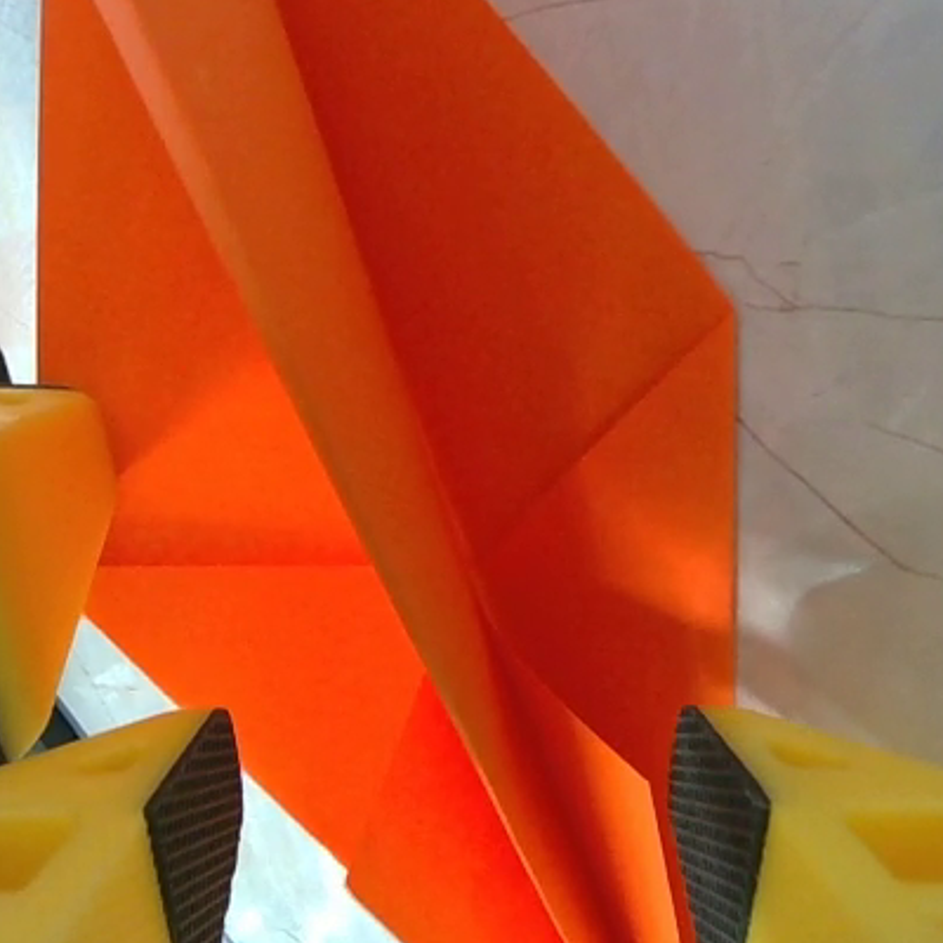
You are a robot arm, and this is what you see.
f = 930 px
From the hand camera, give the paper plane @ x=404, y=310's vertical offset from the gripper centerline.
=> Jog 35 millimetres up.
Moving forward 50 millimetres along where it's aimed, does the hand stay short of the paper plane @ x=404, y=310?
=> no
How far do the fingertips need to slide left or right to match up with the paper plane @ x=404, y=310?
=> 6 millimetres left, roughly.
